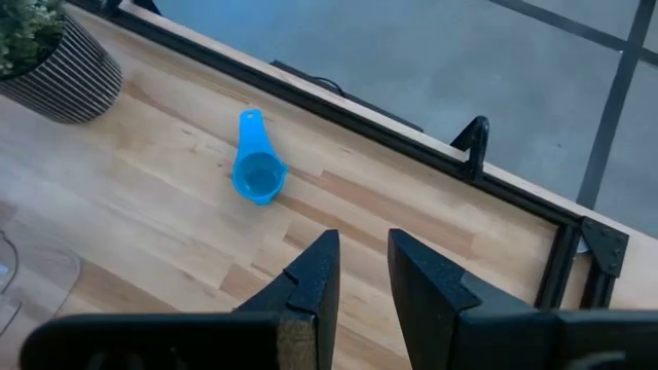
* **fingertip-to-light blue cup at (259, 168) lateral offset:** Left: 11 centimetres
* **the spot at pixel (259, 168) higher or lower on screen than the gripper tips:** Higher
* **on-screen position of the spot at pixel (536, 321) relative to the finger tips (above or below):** Below
